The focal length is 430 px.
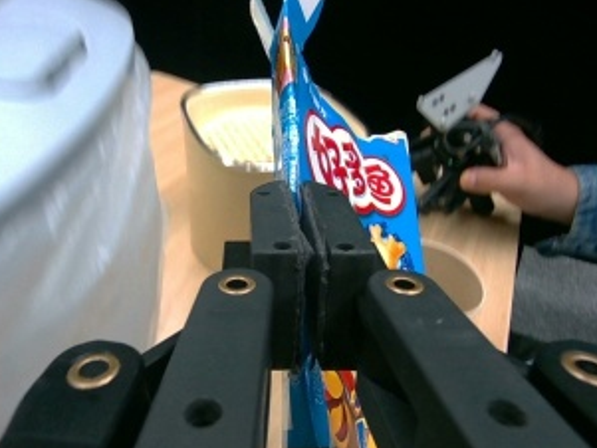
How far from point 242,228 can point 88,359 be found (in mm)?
276

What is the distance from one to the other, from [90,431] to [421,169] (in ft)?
1.547

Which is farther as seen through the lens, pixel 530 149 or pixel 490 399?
pixel 530 149

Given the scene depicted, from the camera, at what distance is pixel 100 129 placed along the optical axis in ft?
0.294

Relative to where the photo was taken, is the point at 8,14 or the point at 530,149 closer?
the point at 8,14

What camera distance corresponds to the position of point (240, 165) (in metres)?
0.295

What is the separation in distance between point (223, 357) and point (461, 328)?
0.036m

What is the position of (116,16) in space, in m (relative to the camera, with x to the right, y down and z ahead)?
(-0.054, -0.061, 0.123)

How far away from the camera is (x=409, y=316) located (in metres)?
0.070

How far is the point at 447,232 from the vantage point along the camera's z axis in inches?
19.05

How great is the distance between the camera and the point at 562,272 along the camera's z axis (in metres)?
1.511

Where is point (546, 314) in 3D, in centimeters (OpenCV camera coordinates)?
(74.1, 27.2, 134.5)

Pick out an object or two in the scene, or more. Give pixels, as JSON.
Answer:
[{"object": "bag", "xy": [359, 175]}]

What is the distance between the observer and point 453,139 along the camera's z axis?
1.401 ft

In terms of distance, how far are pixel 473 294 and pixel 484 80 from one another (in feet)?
0.684

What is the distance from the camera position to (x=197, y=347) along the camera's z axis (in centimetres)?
6.1

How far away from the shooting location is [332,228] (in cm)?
9.2

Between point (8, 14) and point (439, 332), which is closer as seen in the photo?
point (439, 332)
